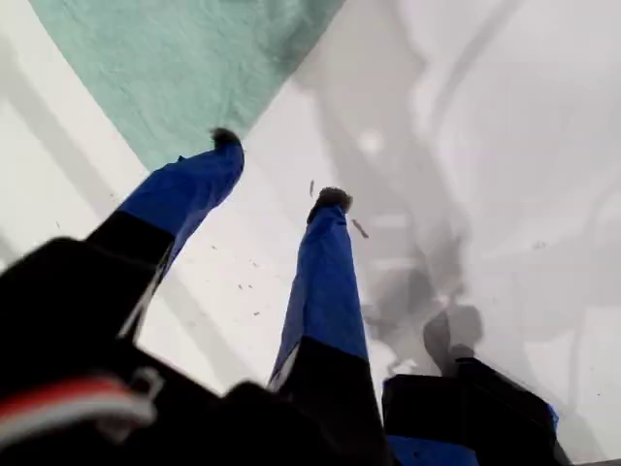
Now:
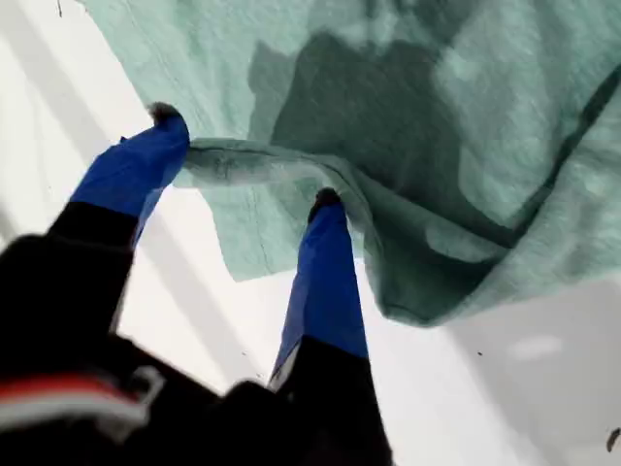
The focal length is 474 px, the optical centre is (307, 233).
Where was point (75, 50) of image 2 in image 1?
out of view
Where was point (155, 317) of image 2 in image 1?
[34, 162]
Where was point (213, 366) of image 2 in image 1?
[88, 195]
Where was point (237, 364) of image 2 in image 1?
[106, 186]
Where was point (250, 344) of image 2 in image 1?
[114, 163]
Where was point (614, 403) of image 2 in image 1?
[329, 133]
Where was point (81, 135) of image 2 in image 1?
out of view
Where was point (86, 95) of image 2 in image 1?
out of view
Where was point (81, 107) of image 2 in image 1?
out of view
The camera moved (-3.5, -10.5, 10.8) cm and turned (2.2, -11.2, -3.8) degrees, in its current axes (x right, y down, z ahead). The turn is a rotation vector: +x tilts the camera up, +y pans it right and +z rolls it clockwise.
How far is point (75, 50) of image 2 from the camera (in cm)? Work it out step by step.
In image 1: out of view, so can't triangulate
Depth by eye ≈ 23.6 cm
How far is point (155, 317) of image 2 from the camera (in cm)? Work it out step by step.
In image 1: (34, 162)
Lens distortion: small
Without the rotation = (34, 162) rotated by (-2.2, 11.2, 3.8) degrees = (151, 172)
Parallax in y = 172 − 317 = -145 px
Pixels from centre = 172 − 233 = -61 px
Depth = (focal length × move down − pixels from centre × move ahead) ÷ parallax = (474 × (-10.5) − (-61) × 10.8) ÷ (-145) = (-4977 − (-658.8)) ÷ (-145) = -4318.2 ÷ (-145) = 29.8 cm
